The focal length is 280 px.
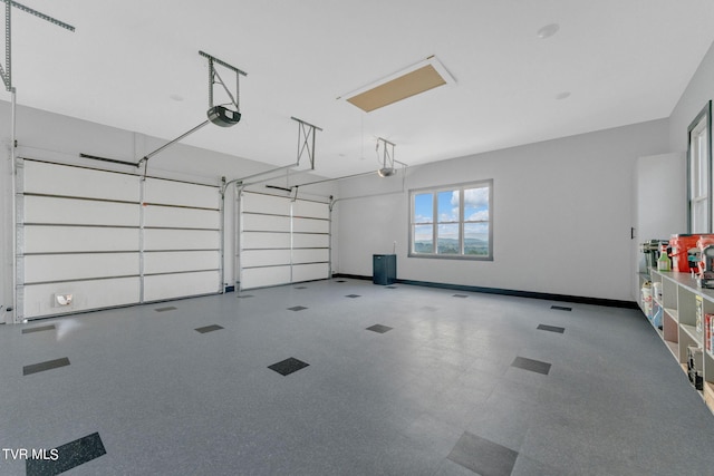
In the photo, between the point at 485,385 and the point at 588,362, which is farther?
the point at 588,362

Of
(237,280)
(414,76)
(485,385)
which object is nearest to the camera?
(485,385)

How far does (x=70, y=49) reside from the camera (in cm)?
266

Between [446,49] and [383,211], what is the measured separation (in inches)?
202

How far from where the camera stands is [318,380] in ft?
7.07

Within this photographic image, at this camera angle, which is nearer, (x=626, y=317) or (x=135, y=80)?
(x=135, y=80)

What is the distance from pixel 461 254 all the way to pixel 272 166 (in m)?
4.97

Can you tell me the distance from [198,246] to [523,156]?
21.8ft

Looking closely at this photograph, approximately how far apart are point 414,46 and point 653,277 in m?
3.34

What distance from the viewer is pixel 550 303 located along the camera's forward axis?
4816 mm

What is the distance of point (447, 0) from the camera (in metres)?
2.12

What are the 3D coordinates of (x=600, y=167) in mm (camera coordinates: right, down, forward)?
(4062, -1171, 4660)

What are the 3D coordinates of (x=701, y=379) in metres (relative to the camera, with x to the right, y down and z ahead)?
(2.34, 0.96, 1.90)

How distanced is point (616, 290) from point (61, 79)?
319 inches

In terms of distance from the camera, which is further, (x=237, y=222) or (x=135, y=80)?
(x=237, y=222)

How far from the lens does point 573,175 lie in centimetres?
489

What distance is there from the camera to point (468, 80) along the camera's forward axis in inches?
125

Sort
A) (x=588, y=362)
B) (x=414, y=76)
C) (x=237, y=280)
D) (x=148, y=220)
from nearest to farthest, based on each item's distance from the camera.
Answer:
1. (x=588, y=362)
2. (x=414, y=76)
3. (x=148, y=220)
4. (x=237, y=280)

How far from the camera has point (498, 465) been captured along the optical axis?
1324 millimetres

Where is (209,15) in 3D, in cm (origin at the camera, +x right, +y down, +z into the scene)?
(-120, -180, 226)

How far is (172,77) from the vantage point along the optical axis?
3135mm

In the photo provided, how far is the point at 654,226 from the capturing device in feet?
11.6

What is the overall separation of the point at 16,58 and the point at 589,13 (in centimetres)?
527
